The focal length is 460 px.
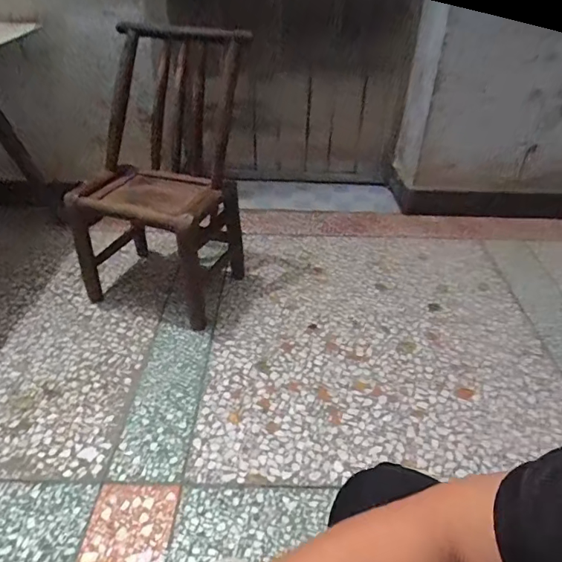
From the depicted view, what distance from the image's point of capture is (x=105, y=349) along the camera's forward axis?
3.750ft

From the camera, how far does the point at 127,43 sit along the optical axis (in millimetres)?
1194

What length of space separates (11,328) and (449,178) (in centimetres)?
159.7

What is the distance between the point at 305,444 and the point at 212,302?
48.5 centimetres

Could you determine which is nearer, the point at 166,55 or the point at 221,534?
the point at 221,534

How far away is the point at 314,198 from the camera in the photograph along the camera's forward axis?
1.847m

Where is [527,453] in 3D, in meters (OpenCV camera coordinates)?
(0.505, 0.354, 0.952)

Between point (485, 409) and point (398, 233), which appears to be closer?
point (485, 409)

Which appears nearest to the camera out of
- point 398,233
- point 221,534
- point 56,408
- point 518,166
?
point 221,534

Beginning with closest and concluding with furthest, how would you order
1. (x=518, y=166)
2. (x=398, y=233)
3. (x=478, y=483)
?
(x=478, y=483) → (x=398, y=233) → (x=518, y=166)

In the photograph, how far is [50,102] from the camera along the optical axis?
56.25 inches

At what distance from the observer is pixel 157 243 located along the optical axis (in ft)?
4.867

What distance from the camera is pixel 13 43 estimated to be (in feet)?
4.428

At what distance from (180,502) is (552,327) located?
3.469 ft

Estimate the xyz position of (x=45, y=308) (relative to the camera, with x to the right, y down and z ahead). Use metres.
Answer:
(-0.636, 0.073, 1.256)

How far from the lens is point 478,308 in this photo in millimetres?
1332

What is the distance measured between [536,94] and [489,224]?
1.508 ft

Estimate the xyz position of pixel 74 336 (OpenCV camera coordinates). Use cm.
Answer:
(-52.0, 14.0, 117.1)

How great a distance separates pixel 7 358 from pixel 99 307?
0.810ft

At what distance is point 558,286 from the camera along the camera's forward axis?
4.670 feet

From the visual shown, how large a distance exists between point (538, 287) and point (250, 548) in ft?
3.721

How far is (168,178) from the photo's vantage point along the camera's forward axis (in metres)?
1.211

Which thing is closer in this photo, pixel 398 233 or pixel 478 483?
pixel 478 483
